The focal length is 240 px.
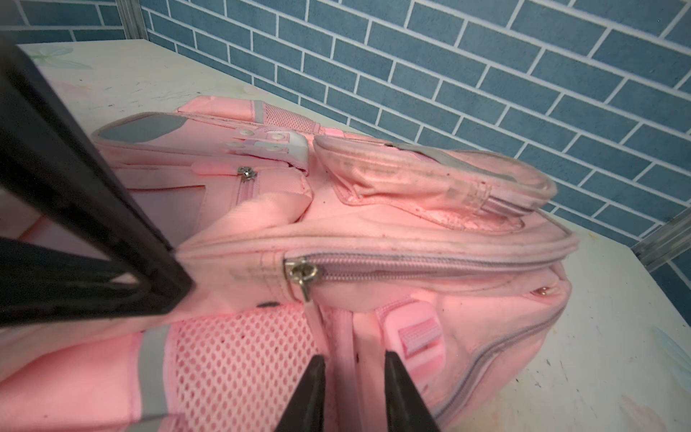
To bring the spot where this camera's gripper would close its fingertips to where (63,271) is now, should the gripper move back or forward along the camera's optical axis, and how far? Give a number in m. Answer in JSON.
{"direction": "back", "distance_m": 0.023}

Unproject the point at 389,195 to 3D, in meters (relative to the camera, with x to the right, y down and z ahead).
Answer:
(0.020, -0.014, 0.124)

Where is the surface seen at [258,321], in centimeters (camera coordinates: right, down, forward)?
(-3.7, 3.6, 9.7)

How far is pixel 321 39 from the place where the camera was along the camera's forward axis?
18.84 inches

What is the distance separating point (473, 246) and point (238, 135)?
0.218 m

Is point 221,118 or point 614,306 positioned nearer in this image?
point 221,118

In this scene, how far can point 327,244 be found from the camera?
0.095 metres

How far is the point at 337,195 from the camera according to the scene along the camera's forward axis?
0.460 feet

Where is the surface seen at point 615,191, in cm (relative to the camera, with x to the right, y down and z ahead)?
(48.7, -6.1, 44.7)

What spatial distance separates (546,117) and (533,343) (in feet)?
1.459

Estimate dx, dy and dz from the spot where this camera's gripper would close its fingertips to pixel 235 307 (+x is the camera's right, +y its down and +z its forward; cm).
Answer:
(-4.5, -2.0, 0.2)

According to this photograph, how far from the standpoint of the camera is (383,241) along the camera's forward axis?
0.329ft

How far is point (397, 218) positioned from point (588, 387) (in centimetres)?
27.8

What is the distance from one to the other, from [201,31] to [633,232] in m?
0.995

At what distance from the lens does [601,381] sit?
0.794 ft

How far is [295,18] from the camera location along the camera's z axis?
0.474 m

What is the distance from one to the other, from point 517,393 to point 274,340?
0.229m

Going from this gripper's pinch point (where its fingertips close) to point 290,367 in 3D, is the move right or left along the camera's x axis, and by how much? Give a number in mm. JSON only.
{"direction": "left", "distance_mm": 21}

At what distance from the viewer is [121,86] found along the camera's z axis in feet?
1.306

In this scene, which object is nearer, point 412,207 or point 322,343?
point 322,343

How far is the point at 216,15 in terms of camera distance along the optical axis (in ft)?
1.719

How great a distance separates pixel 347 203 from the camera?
0.432ft

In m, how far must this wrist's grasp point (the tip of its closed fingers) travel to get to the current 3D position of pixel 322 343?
0.013

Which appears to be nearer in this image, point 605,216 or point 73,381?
point 73,381

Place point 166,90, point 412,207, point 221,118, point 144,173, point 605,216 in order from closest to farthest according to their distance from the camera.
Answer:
point 412,207 → point 144,173 → point 221,118 → point 166,90 → point 605,216

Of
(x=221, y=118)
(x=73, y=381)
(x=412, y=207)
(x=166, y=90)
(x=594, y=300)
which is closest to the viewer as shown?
(x=73, y=381)

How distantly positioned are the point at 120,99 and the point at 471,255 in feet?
1.707
